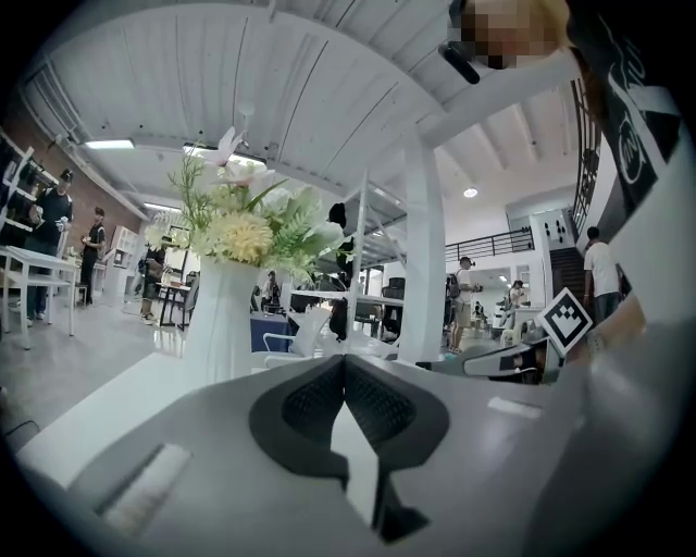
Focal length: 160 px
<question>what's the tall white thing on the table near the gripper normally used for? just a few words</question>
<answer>holding flowers</answer>
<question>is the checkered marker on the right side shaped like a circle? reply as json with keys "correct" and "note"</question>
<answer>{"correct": false, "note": "it's a square marker tilted like a diamond, not a circle"}</answer>
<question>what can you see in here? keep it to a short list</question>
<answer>flowers in a vase, black gripper jaws, people, tables, chairs, a black and white marker, stairs, ceiling lights</answer>
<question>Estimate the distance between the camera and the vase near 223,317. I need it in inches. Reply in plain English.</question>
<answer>The vase near 223,317 sits 6.2 inches from the camera.</answer>
